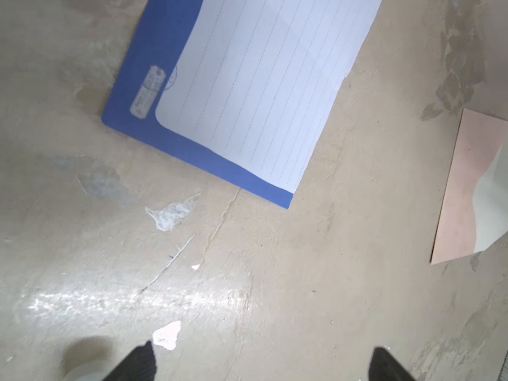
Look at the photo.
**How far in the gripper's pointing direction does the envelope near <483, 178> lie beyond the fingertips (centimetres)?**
For the fingertips to be even with the envelope near <483, 178>, the arm must advance 25.5 centimetres.

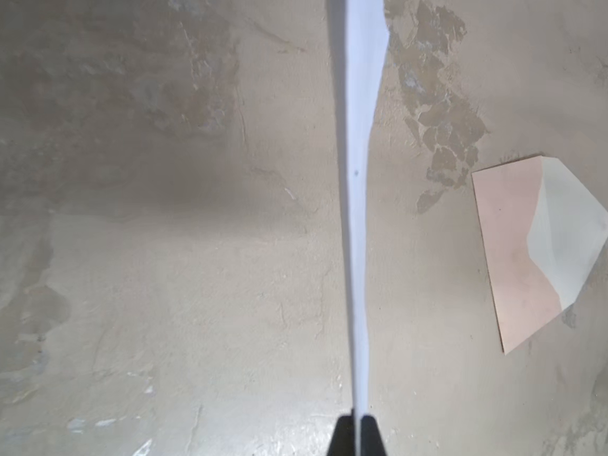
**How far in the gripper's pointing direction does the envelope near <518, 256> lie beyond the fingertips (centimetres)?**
For the fingertips to be even with the envelope near <518, 256>, the arm must advance 24.2 centimetres.

